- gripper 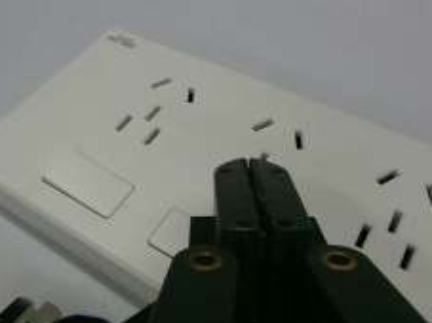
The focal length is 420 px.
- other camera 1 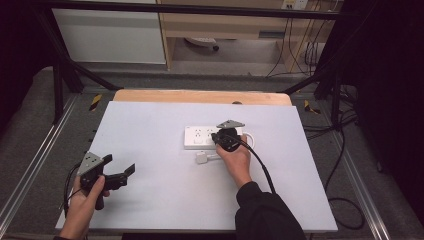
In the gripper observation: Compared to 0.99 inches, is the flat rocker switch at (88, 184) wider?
no
